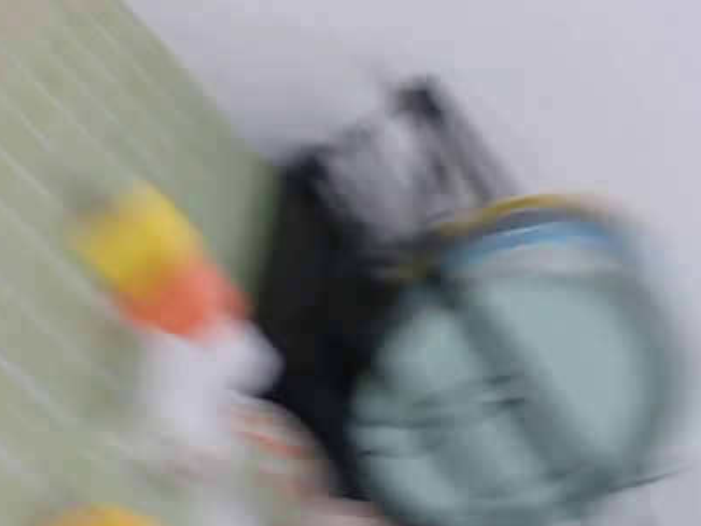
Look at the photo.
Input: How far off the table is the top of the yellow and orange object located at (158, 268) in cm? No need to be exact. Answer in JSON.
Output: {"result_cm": 4}
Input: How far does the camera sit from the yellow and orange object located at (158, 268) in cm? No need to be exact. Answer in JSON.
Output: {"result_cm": 49}
